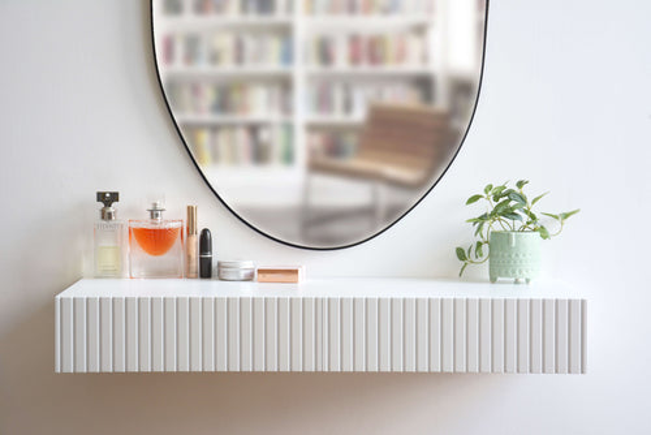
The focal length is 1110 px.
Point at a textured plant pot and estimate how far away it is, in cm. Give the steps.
Position in the image: (514, 255)
Endpoints: (488, 261), (539, 250)
Span in the image = √((539 - 488)² + (261 - 250)²) = 52 px
True span ≈ 7.9 cm
Depth = focal length · true span / span in the image = 1110 · 7.9 / 52 = 168.6 cm
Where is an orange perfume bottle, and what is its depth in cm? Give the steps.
Position in the image: (156, 245)
Endpoints: (155, 276), (156, 201)
Span in the image = √((156 - 155)² + (276 - 201)²) = 75 px
True span ≈ 11.9 cm
Depth = focal length · true span / span in the image = 1110 · 11.9 / 75 = 176.1 cm
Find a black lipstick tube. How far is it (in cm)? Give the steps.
Position in the image: (206, 254)
Endpoints: (205, 276), (206, 228)
Span in the image = √((206 - 205)² + (276 - 228)²) = 48 px
True span ≈ 7.6 cm
Depth = focal length · true span / span in the image = 1110 · 7.6 / 48 = 175.8 cm
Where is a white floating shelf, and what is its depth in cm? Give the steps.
Position in the image: (320, 326)
Endpoints: (59, 326), (582, 326)
Span in the image = 582 - 59 = 523 px
True span ≈ 75.5 cm
Depth = focal length · true span / span in the image = 1110 · 75.5 / 523 = 160.2 cm
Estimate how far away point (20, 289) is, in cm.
178.5
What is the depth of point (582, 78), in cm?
179.1
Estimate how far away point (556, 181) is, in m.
1.796
